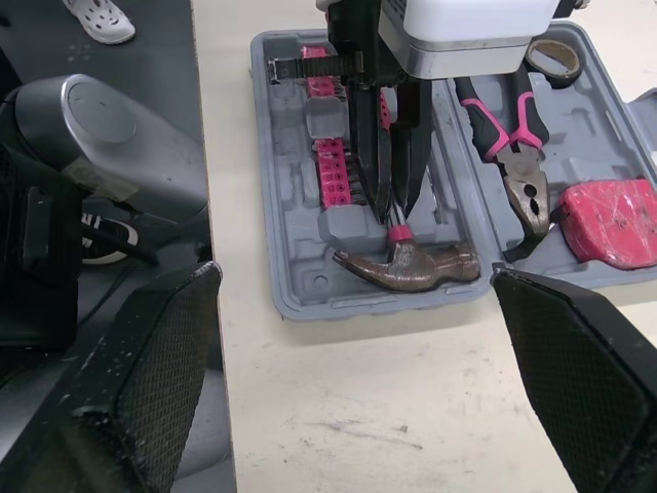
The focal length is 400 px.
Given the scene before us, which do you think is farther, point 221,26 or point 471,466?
point 221,26

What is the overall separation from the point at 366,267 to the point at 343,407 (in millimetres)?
73

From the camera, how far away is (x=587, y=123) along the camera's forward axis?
270 millimetres

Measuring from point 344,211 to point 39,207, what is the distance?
206 mm

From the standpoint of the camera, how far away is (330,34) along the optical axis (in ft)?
0.620

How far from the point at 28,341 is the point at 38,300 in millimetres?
27

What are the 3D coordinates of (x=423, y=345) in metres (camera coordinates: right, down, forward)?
(0.052, 0.052, 0.220)

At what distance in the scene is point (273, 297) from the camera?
0.206 m

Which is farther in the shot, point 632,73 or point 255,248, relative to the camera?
point 632,73

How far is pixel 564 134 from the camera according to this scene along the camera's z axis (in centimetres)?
26.1

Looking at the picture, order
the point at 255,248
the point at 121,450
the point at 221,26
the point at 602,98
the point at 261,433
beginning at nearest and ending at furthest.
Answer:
the point at 121,450 → the point at 261,433 → the point at 255,248 → the point at 602,98 → the point at 221,26

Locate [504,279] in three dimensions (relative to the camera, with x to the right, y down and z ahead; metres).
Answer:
(0.043, 0.007, 0.097)

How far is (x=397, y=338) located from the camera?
0.221 meters

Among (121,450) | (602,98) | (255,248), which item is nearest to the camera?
(121,450)

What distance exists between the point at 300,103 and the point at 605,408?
0.809 ft

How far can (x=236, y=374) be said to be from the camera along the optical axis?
20.6cm

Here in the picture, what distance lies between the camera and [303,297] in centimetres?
21.9

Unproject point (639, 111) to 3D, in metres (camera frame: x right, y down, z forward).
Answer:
(0.204, -0.092, 0.260)

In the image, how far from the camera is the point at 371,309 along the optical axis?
0.208m

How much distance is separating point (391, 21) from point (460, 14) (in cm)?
2.9

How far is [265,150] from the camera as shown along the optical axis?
24.3 centimetres

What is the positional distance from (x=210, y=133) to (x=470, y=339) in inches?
8.12
